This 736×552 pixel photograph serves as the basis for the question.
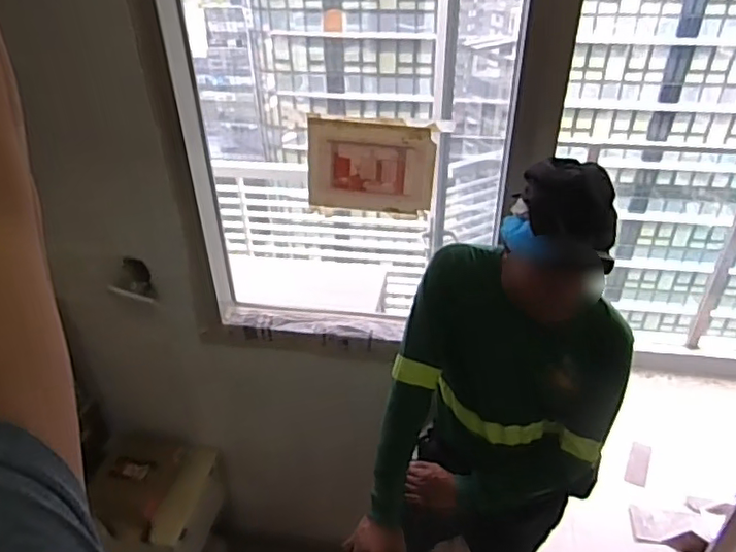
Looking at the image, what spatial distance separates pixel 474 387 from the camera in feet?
4.269

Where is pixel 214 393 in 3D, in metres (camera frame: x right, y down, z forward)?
(-0.483, 0.374, 1.852)

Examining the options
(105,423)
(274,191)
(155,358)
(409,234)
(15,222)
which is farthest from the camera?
(274,191)

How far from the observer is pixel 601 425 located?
1233mm

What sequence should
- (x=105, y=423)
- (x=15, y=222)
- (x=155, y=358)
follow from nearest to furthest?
(x=15, y=222), (x=155, y=358), (x=105, y=423)

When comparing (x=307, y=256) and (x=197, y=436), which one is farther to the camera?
(x=307, y=256)

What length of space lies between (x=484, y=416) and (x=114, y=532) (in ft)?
3.827

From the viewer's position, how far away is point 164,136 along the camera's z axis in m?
1.353

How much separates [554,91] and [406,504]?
914 mm

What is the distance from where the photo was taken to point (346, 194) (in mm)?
1452

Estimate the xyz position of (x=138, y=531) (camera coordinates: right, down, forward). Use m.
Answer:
(-0.658, 0.734, 1.644)

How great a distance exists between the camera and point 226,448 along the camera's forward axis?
1.965 metres

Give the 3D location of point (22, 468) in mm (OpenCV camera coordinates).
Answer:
(-121, 67, 202)

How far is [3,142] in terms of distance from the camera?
26.4 centimetres

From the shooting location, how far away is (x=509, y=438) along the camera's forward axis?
51.29 inches

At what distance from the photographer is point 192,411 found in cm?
190.9

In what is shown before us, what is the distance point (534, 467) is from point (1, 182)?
1298 mm

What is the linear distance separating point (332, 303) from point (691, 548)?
5.235 feet

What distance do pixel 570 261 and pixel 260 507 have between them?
1.486 m

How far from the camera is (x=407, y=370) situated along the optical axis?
127.1 cm

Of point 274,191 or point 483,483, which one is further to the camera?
point 274,191

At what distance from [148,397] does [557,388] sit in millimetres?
1315

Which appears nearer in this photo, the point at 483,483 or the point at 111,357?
the point at 483,483
